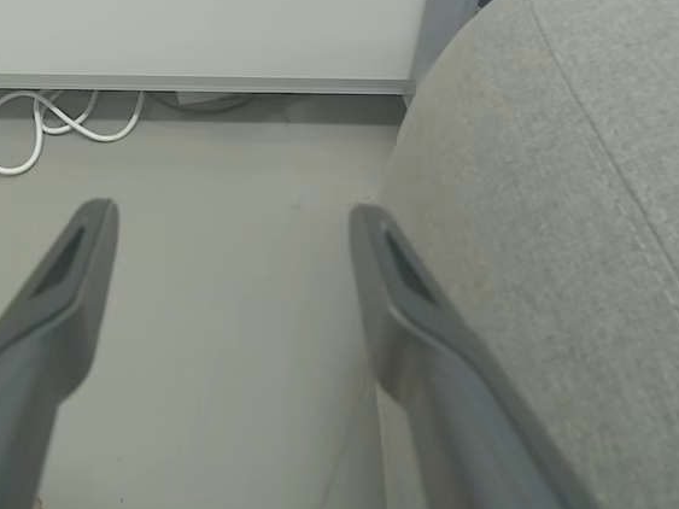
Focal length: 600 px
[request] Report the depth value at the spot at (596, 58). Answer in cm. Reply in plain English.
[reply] The z-distance from the camera to the spot at (596, 58) is 23.1 cm.
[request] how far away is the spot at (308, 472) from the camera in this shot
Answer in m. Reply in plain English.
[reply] The spot at (308, 472) sits 0.460 m from the camera.
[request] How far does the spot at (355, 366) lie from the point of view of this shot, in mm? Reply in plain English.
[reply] The camera sees the spot at (355, 366) at a depth of 521 mm.
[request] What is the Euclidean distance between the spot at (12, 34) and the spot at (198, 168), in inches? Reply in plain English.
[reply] The spot at (12, 34) and the spot at (198, 168) are 9.8 in apart.
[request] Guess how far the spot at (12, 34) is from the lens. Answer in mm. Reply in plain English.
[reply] The spot at (12, 34) has a depth from the camera of 565 mm.
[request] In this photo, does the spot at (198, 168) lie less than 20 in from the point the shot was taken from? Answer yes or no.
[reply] no
